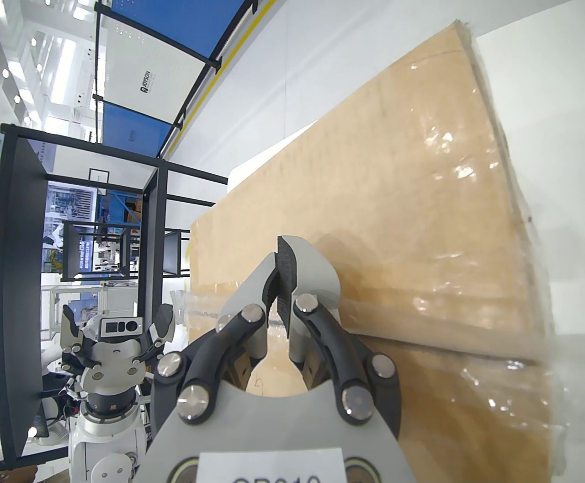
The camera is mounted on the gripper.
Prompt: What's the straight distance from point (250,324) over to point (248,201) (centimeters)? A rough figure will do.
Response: That's roughly 12 centimeters.

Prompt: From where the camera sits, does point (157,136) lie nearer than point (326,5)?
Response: No.

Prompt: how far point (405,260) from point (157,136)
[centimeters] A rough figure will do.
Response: Straight line: 369 centimeters.

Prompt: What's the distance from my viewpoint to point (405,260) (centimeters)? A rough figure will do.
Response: The camera is 9 centimeters from point (405,260).

